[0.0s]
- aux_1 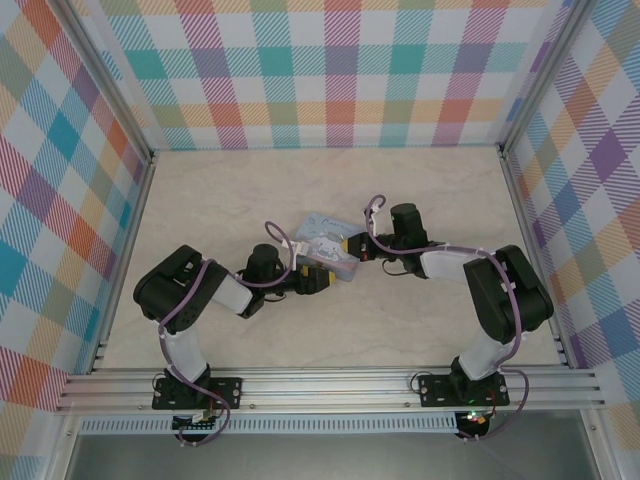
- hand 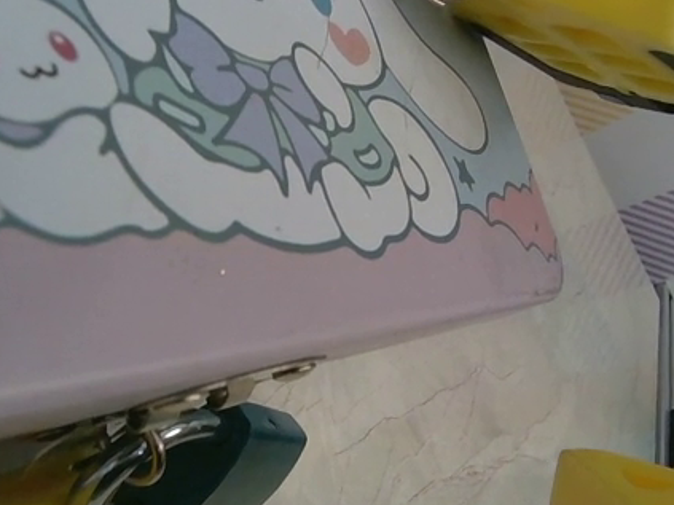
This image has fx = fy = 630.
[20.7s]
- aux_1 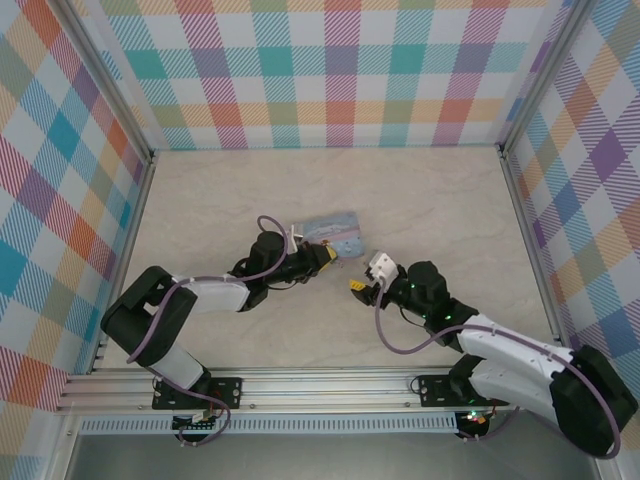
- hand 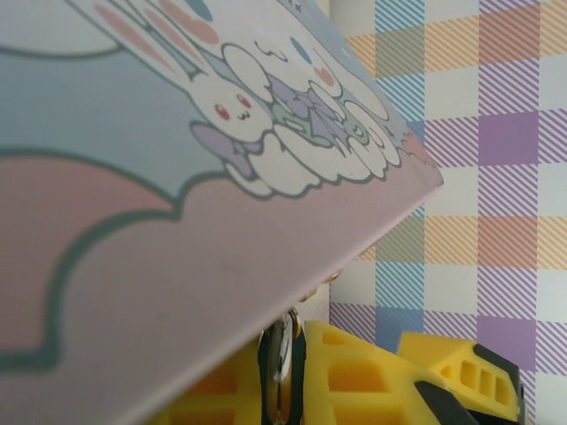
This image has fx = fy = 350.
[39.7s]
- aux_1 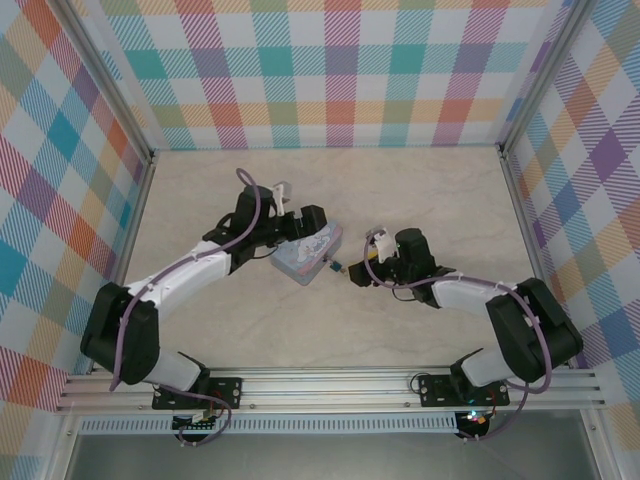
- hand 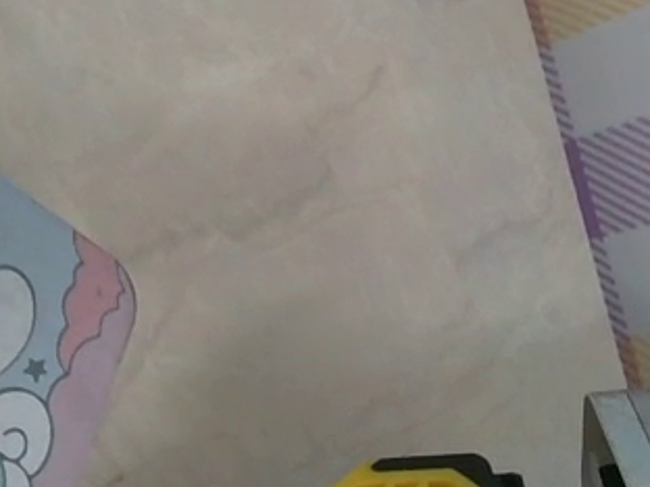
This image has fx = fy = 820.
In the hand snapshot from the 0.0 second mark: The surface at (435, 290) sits 3.2 inches from the camera.
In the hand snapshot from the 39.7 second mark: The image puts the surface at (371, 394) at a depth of 16.1 inches.
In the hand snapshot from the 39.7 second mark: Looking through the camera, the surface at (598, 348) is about 24.9 inches away.
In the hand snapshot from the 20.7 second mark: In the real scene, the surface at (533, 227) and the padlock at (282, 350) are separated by 26.4 inches, point to point.
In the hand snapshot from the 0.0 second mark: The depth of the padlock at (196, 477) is 3.1 inches.
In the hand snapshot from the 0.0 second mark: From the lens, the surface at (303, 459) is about 6.1 inches away.
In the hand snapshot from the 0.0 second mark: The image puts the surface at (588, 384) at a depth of 13.6 inches.
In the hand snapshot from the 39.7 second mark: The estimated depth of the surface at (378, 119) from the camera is 18.6 inches.
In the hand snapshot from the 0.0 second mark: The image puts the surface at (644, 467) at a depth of 3.3 inches.
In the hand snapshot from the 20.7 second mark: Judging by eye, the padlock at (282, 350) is 2.7 inches from the camera.
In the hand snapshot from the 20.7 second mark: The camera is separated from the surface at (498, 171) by 23.6 inches.
